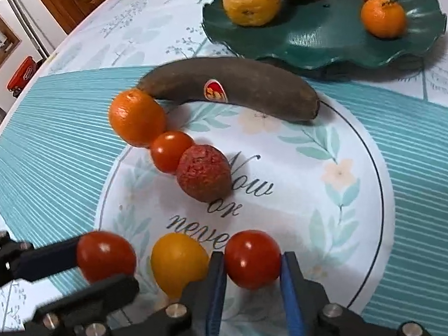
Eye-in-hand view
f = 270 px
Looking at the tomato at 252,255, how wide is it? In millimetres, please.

Approximately 25 millimetres.

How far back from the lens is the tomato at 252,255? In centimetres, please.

Approximately 11.1 centimetres.

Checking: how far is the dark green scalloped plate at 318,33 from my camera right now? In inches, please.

Approximately 8.0 inches.

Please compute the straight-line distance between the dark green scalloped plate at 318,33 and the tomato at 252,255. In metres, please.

Approximately 0.198 metres.

